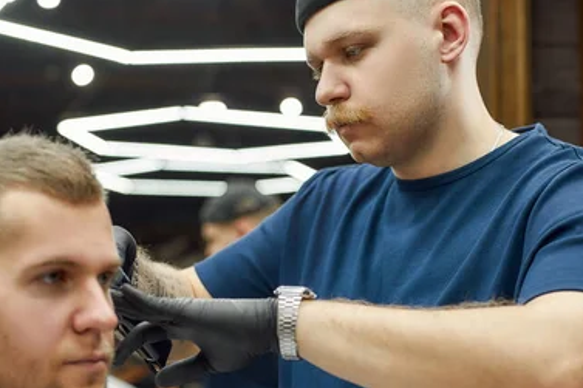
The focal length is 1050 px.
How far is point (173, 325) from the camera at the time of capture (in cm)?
164

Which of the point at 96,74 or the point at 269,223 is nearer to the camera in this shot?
the point at 269,223

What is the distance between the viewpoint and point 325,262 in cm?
186

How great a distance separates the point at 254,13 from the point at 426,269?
2.71 metres

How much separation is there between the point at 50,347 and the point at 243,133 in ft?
12.9

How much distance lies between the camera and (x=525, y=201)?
1.62m

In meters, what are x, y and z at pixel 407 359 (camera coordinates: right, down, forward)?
(0.16, 0.23, 1.45)

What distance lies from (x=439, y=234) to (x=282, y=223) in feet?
1.34

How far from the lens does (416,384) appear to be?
145 centimetres

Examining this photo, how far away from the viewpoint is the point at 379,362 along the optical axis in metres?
1.46

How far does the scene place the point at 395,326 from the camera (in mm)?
1458

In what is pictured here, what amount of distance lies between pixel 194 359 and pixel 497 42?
76.0 inches

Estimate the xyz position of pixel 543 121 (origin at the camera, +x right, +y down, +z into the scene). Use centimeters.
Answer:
(83, -24, 343)

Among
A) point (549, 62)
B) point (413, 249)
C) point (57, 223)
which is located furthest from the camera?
point (549, 62)

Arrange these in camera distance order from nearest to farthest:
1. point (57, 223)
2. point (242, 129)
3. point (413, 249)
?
point (57, 223)
point (413, 249)
point (242, 129)

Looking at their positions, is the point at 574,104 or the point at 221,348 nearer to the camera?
the point at 221,348

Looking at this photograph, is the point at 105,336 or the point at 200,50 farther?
the point at 200,50

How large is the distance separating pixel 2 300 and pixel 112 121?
334 centimetres

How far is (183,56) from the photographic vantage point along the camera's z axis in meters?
4.45

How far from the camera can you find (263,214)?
3.66m

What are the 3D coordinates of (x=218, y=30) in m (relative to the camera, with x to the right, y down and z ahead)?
(-0.31, -0.69, 4.43)

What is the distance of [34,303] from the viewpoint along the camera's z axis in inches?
54.5

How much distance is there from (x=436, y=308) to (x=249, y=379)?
1760 mm
